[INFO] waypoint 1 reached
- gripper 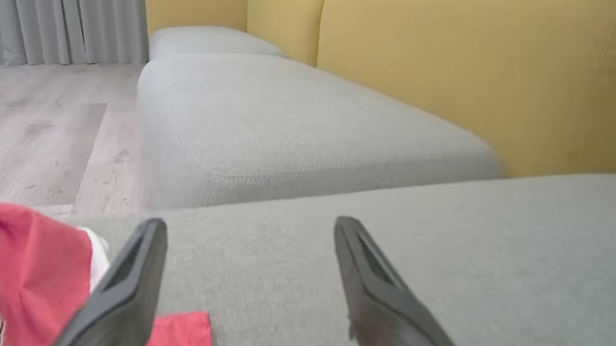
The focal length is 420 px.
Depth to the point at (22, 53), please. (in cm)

299.0 cm.

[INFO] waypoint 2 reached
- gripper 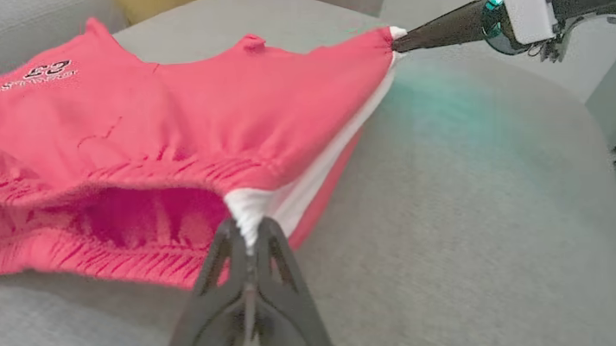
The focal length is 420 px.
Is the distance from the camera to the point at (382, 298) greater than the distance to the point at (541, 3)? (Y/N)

N.

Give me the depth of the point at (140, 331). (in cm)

16.6 cm.

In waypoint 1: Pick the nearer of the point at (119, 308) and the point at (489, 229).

The point at (119, 308).

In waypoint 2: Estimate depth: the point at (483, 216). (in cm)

29.1 cm.

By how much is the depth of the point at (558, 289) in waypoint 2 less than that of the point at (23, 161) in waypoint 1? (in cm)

107.7 cm.

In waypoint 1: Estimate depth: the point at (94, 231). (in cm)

33.0 cm.

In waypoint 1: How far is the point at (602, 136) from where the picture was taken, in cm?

72.7 cm.

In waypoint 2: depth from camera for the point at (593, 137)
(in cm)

42.5 cm.

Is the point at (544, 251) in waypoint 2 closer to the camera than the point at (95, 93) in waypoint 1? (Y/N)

Y.

